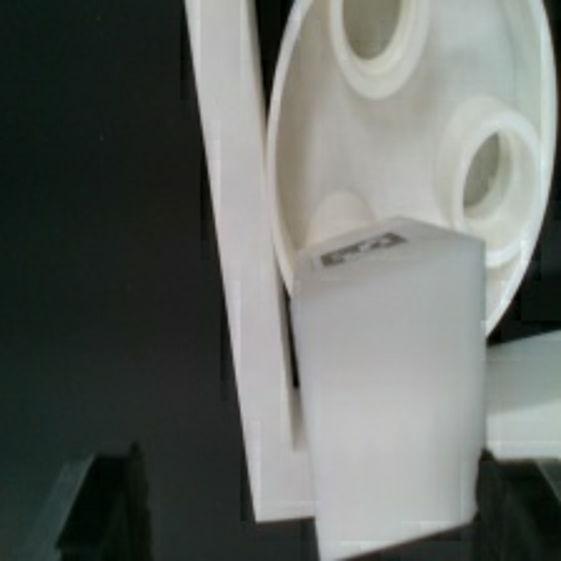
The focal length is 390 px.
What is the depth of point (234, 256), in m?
0.149
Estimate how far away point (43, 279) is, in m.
0.183
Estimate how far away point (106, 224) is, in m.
0.177
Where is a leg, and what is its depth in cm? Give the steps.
Position in the image: (389, 351)
Endpoints: (303, 396), (483, 376)
Size in pixels = sqrt((483 - 303)^2 + (396 - 376)^2) = 181 px
Actual size ≈ 3.5 cm
Depth = focal length * actual size / size in pixels = 390 * 3.5 / 181 = 7.5 cm
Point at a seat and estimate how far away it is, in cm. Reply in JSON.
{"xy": [414, 126], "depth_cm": 16.3}
